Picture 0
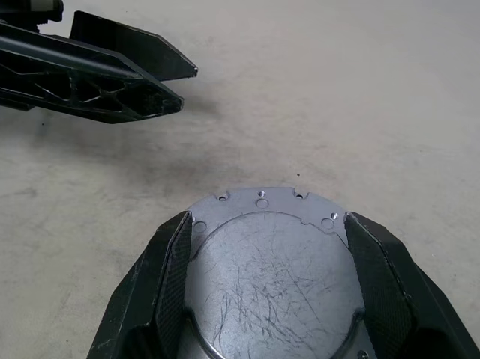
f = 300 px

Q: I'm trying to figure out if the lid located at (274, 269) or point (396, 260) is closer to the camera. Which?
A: Point (396, 260)
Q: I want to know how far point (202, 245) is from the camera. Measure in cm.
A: Around 10.3 cm
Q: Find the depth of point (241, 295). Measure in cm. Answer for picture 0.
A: Around 9.0 cm
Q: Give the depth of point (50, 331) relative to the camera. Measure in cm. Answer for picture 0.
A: Around 10.3 cm
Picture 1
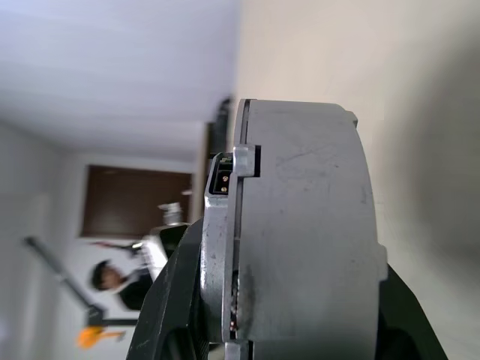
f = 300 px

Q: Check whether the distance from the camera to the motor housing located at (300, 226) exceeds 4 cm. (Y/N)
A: Y
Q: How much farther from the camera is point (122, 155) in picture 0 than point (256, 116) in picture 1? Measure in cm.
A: 8.7 cm
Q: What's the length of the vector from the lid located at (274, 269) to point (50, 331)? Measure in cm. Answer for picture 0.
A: Around 8.2 cm
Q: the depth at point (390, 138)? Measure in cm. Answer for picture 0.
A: Around 18.9 cm
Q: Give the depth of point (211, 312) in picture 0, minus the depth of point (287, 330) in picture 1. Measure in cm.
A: 2.7 cm
